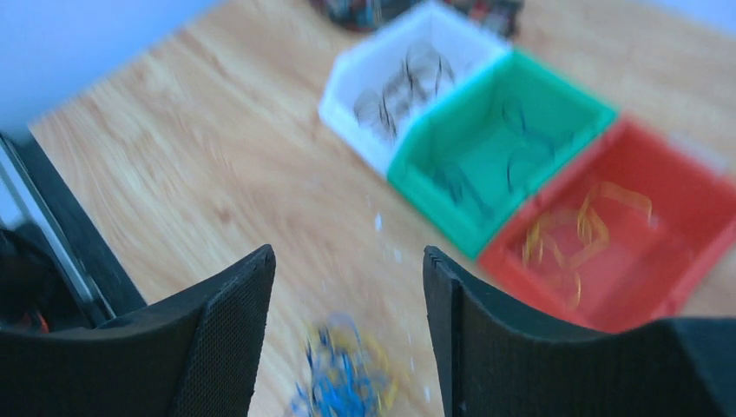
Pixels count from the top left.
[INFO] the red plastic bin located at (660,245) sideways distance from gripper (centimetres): right by 28.3
